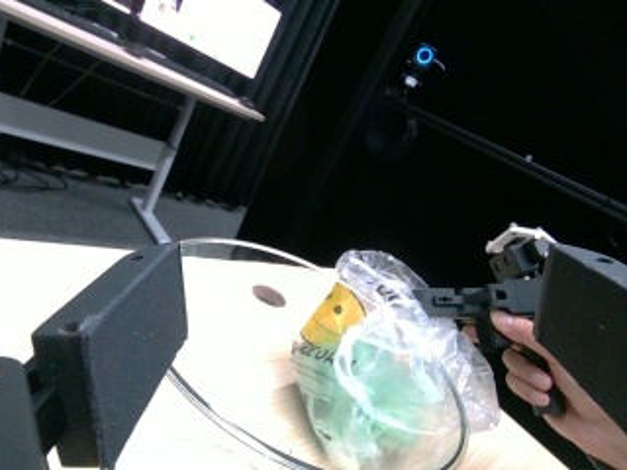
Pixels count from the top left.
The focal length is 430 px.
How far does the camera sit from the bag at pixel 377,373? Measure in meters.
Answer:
The camera is 0.316 m from the bag at pixel 377,373.
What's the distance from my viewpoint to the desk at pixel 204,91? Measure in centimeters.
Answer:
182.0 cm from the camera.
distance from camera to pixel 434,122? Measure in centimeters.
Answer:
I'd estimate 155.6 cm.
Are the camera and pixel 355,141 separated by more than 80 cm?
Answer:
yes
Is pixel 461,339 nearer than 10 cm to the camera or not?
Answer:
no
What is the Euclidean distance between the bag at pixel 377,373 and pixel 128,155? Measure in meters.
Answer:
About 1.936 m apart.
